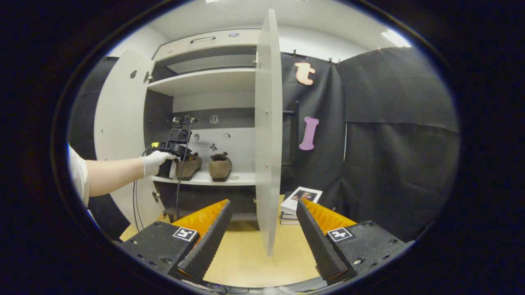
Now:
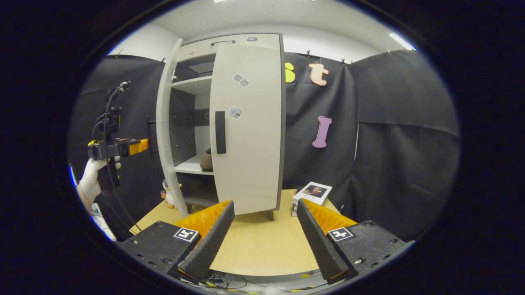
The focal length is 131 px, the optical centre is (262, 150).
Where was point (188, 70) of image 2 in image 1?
[166, 70]
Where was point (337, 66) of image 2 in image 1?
[324, 66]
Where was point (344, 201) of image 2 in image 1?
[335, 205]
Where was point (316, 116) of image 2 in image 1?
[302, 117]
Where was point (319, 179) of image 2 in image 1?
[307, 184]
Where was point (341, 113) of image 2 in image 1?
[328, 113]
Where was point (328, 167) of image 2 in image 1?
[317, 170]
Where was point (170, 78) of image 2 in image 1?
[146, 78]
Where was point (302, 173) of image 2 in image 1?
[289, 178]
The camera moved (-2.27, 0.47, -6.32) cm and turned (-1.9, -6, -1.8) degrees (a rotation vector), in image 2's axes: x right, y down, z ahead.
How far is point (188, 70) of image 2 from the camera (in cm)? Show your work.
Match in image 1: (166, 70)
Lens distortion: too large to triangulate
Depth ≈ 50.2 cm
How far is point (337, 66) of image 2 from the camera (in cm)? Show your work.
Match in image 1: (324, 66)
Lens distortion: too large to triangulate
Depth ≈ 85.4 cm
